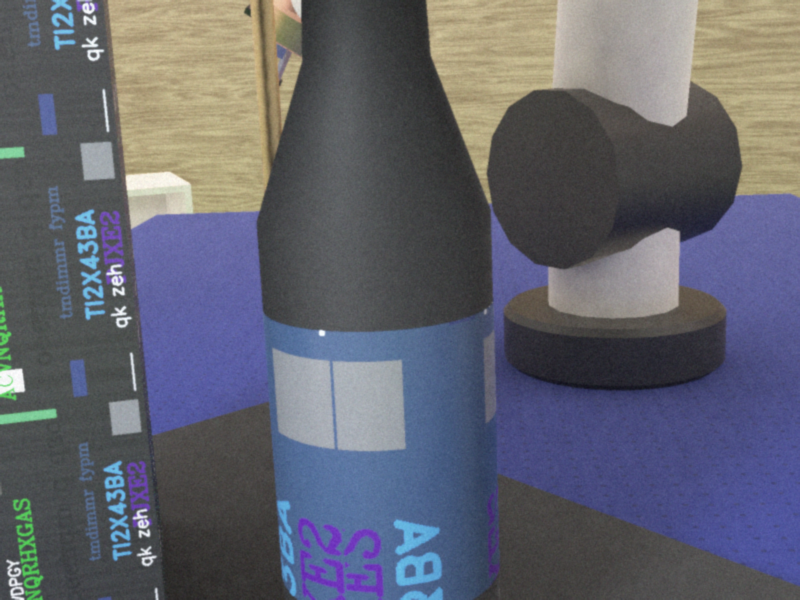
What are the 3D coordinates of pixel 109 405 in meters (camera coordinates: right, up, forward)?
(-0.066, -0.024, 0.245)

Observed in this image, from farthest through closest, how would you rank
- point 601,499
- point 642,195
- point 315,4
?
1. point 642,195
2. point 601,499
3. point 315,4

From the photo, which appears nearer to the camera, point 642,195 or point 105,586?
point 105,586

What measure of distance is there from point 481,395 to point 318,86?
0.282ft

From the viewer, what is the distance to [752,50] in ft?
9.123

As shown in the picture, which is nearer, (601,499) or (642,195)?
(601,499)

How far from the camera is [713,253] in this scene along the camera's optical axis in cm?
93.7

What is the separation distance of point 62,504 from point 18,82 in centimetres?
9.5

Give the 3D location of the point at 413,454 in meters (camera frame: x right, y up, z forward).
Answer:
(0.003, -0.037, 0.259)

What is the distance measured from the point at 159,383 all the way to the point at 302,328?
1.313 ft

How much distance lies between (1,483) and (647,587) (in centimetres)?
21.5

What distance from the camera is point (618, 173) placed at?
0.549 m

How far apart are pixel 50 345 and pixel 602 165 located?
0.375m

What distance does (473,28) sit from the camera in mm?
3071

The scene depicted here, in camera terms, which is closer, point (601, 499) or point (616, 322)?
point (601, 499)

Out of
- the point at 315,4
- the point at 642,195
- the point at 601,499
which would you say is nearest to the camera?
the point at 315,4

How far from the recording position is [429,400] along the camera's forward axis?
257 mm

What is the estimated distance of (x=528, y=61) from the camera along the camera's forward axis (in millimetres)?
3028

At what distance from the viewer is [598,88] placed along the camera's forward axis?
0.574m

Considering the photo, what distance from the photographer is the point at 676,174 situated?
1.896 feet

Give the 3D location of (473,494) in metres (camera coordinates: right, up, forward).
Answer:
(0.019, -0.049, 0.271)

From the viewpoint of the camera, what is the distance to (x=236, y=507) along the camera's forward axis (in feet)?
1.428
